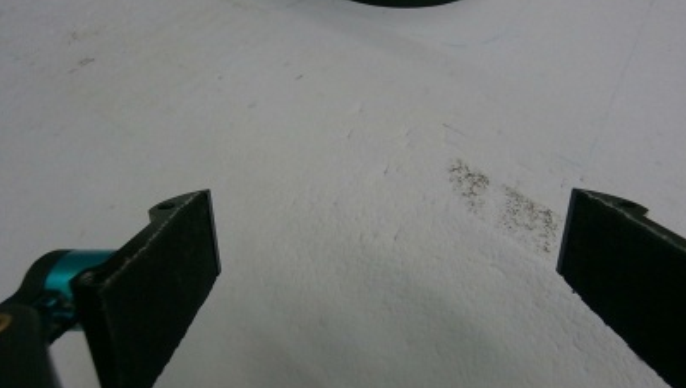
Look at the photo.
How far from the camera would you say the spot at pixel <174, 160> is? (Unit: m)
About 0.171 m from the camera.
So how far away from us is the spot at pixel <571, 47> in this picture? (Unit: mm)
I'd say 223 mm.
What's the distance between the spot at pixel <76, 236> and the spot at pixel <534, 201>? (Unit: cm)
Estimated: 18.7 cm.
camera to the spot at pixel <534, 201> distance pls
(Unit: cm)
Somewhere near 15.6 cm.
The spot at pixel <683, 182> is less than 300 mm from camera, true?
Yes.
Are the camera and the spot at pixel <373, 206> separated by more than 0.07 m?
Yes.
